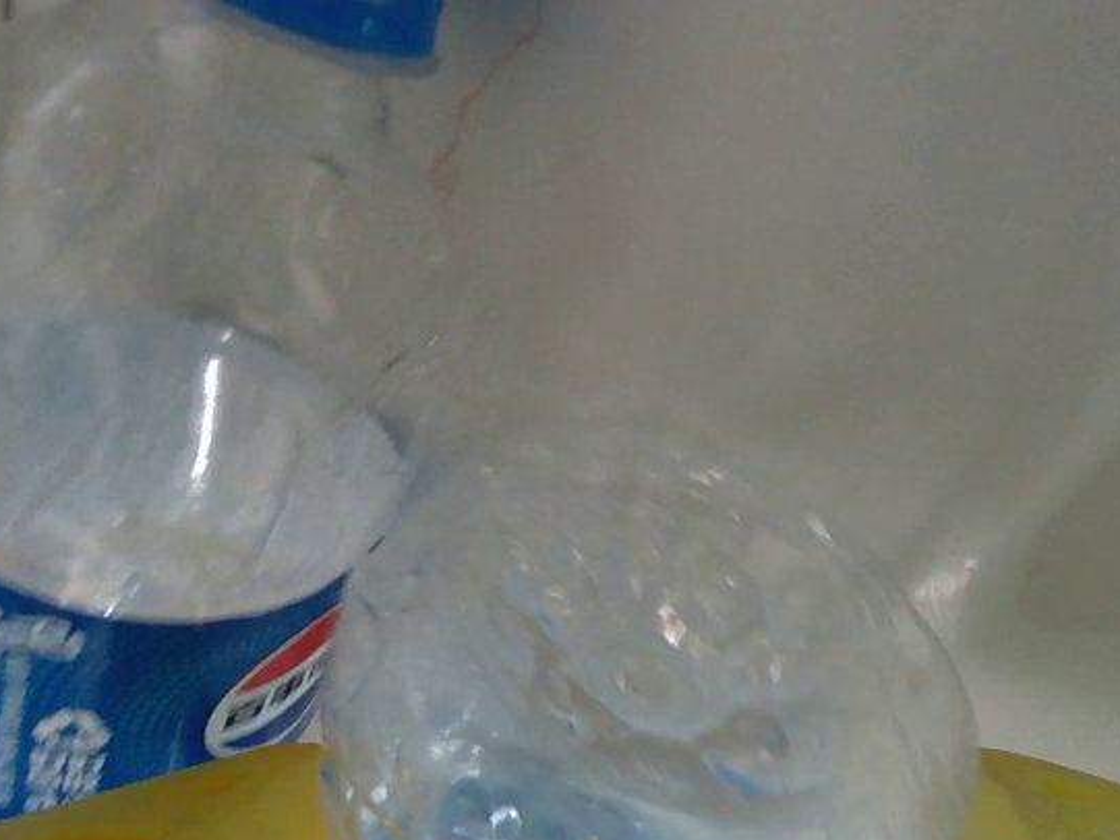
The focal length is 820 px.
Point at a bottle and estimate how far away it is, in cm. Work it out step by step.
Position in the image: (655, 745)
Edge pixels: (323, 712), (969, 712)
Span in the image = 969 - 323 = 646 px
True span ≈ 8.7 cm
Depth = focal length × true span / span in the image = 820 × 8.7 / 646 = 11.0 cm
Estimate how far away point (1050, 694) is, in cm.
10.2
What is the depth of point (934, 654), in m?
0.104
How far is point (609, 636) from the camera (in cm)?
10.5
